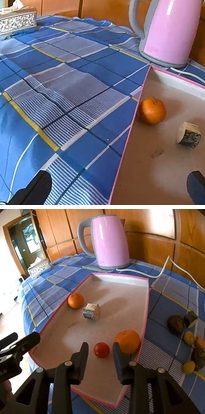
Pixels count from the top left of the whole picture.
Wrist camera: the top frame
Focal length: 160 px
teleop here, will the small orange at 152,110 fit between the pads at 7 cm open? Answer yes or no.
Yes.
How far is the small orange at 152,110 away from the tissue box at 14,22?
About 54.6 cm.
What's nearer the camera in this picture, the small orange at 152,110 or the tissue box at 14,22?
The small orange.
